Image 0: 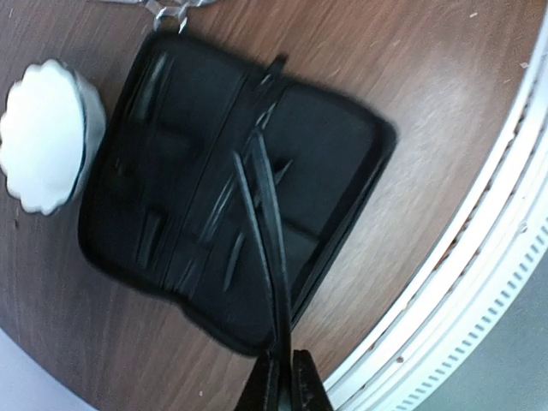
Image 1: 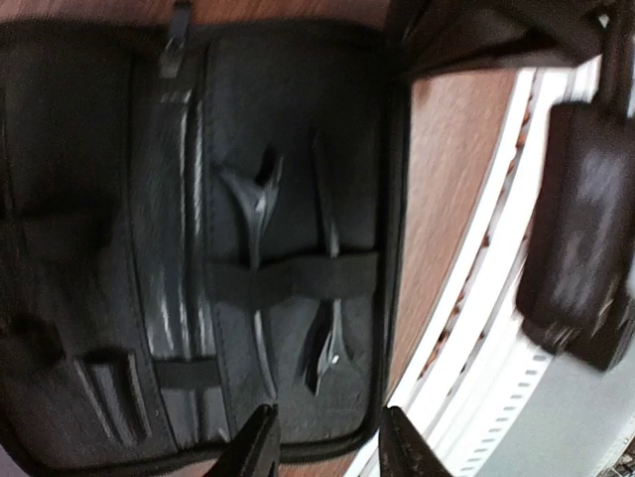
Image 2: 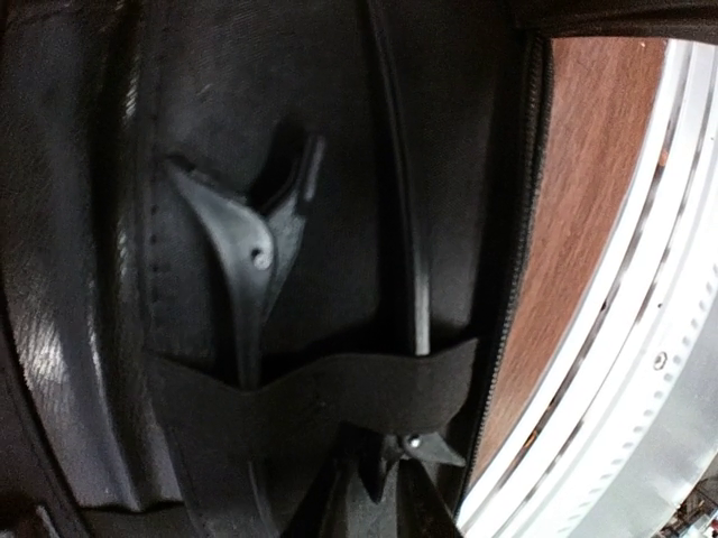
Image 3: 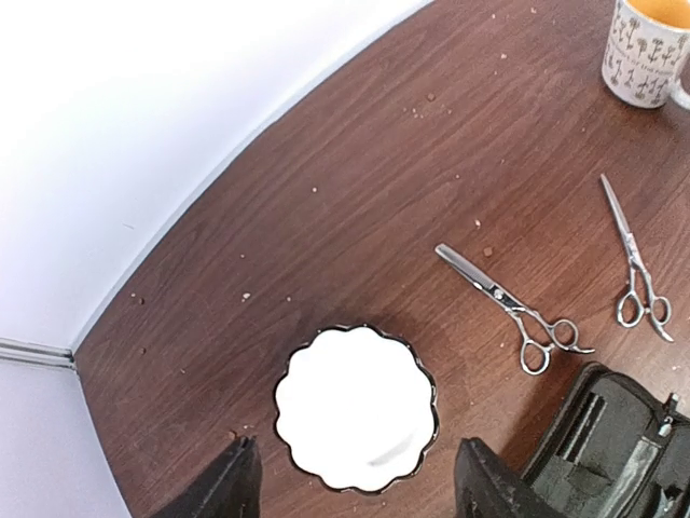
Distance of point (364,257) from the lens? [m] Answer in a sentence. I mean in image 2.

Point (364,257) lies at roughly 0.079 m from the camera.

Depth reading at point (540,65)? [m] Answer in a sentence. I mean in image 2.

Point (540,65) has a depth from the camera of 0.077 m.

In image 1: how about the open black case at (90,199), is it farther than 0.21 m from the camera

No

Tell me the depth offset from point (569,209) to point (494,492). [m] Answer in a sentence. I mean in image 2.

Compared with point (569,209), point (494,492) is farther from the lens by 0.036 m.

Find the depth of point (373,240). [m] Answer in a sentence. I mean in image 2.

Judging by eye, point (373,240) is 0.078 m from the camera.

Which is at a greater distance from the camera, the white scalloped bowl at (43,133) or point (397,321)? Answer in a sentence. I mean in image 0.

Of the white scalloped bowl at (43,133) and point (397,321), the one farther from the camera is point (397,321).

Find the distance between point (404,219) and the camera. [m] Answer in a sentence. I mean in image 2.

Seen from the camera, point (404,219) lies at a depth of 0.078 m.

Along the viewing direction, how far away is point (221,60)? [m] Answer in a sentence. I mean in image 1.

The camera is separated from point (221,60) by 0.116 m.

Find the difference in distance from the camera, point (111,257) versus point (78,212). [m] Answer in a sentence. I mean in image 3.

Behind point (78,212), at a greater camera distance, sits point (111,257), by 0.082 m.

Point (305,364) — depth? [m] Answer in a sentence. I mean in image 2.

Point (305,364) appears at a camera distance of 0.076 m.

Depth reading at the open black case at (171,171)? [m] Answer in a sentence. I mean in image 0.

From the lens, the open black case at (171,171) is about 0.216 m away.

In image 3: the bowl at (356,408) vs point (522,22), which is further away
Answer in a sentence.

As for the bowl at (356,408) and point (522,22), the farther away is point (522,22).

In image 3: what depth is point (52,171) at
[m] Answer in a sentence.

Measured from the camera, point (52,171) is 0.317 m away.

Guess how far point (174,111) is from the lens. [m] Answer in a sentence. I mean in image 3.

The photo places point (174,111) at a depth of 0.375 m.

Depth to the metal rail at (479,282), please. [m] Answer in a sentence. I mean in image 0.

Looking through the camera, the metal rail at (479,282) is about 0.228 m away.

